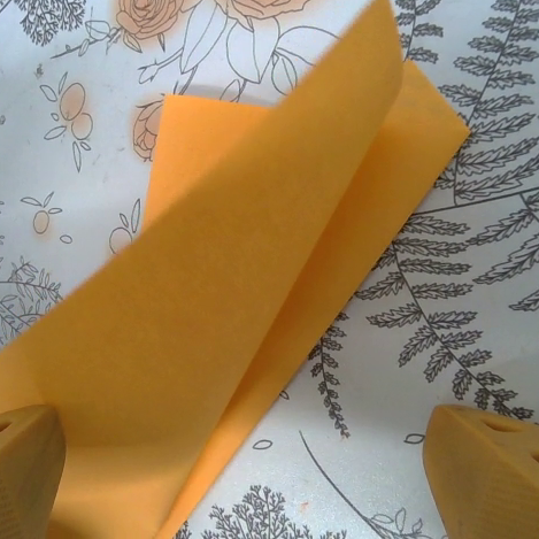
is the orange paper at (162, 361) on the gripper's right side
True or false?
False
